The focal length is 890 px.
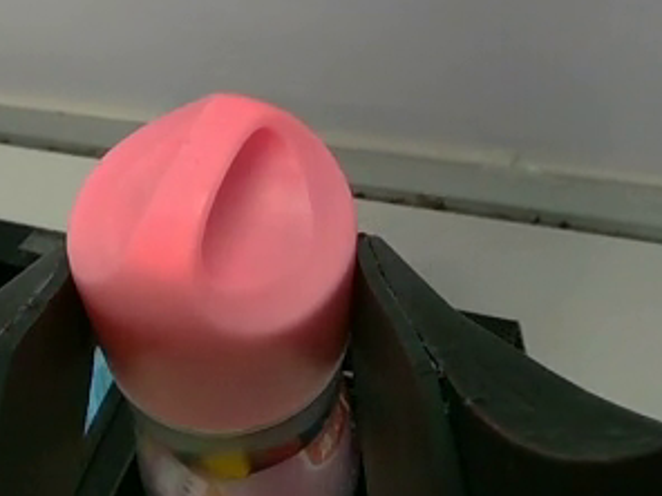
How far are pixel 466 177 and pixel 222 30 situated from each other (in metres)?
0.140

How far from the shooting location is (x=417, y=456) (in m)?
0.091

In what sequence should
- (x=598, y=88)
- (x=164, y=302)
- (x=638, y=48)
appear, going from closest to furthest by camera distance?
(x=164, y=302)
(x=638, y=48)
(x=598, y=88)

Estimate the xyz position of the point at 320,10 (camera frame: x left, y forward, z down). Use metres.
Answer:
(0.005, 0.394, -0.108)

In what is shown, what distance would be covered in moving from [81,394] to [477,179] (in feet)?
1.071

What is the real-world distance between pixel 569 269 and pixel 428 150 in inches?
4.10

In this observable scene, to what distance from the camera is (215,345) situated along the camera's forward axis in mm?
114

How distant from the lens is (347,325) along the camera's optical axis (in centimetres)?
13.3

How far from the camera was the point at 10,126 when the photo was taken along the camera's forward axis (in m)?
0.550

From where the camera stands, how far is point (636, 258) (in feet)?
1.225

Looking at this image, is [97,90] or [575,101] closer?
[575,101]

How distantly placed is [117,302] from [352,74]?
32.7cm

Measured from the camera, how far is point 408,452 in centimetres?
9.6

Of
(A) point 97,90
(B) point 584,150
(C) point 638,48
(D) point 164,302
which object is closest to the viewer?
(D) point 164,302

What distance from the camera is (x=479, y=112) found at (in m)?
0.416

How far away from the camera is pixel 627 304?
36.2cm

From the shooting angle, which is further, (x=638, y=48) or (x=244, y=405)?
(x=638, y=48)

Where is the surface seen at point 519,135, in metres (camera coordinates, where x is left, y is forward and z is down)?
(-0.088, 0.418, -0.053)

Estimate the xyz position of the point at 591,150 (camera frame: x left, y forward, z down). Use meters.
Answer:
(-0.118, 0.410, -0.045)

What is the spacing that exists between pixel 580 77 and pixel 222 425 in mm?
291

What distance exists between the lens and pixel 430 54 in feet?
1.294

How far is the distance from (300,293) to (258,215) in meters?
0.012

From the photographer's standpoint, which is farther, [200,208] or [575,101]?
[575,101]
